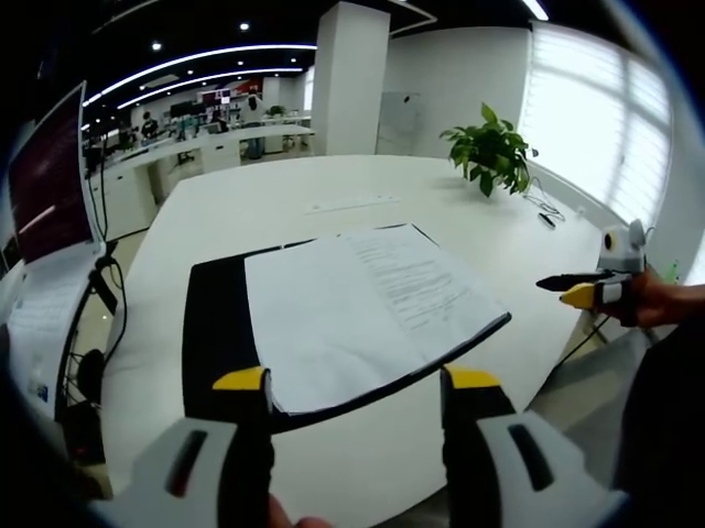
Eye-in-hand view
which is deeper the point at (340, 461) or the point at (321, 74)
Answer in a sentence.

The point at (321, 74), it's more distant.

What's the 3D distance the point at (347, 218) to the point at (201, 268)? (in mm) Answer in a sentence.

It comes to 344 mm.

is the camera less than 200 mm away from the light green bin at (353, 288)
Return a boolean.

I don't see the light green bin anywhere in the frame.

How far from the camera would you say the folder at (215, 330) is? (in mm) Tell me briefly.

Close to 269 mm.

